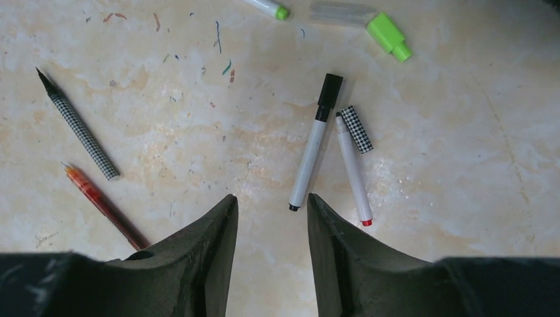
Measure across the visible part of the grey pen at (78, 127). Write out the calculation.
True size ≈ 12.2 cm
Edges: (37, 68), (115, 179)
Apparent size = √((115 - 37)² + (179 - 68)²) = 136 px
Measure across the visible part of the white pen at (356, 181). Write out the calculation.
True size ≈ 8.6 cm
Edges: (338, 112), (368, 225)
Apparent size = √((368 - 338)² + (225 - 112)²) = 117 px
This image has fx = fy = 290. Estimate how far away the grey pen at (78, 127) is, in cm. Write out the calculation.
Distance from the camera = focal length · true size / apparent size = 290 · 12.2 / 136 = 26.0 cm
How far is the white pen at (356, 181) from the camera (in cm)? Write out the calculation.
Distance from the camera = focal length · true size / apparent size = 290 · 8.6 / 117 = 21.3 cm
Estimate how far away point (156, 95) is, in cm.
23.8
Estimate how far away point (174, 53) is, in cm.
23.1
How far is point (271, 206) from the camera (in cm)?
23.1
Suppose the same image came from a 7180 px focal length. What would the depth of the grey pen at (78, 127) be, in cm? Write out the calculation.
Distance from the camera = focal length · true size / apparent size = 7180 · 12.2 / 136 = 644.1 cm
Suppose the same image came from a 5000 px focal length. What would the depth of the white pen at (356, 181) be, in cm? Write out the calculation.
Distance from the camera = focal length · true size / apparent size = 5000 · 8.6 / 117 = 367.5 cm
